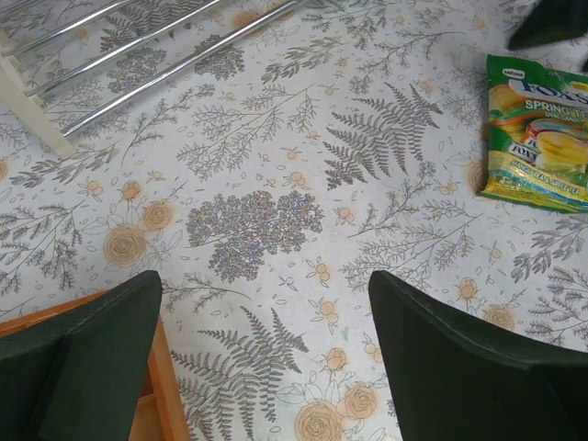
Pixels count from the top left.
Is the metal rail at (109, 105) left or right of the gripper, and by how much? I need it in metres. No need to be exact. Just about 0.16 metres to the left.
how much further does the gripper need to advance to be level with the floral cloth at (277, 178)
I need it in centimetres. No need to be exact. Approx. 21 centimetres.
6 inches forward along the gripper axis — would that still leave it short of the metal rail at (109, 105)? yes
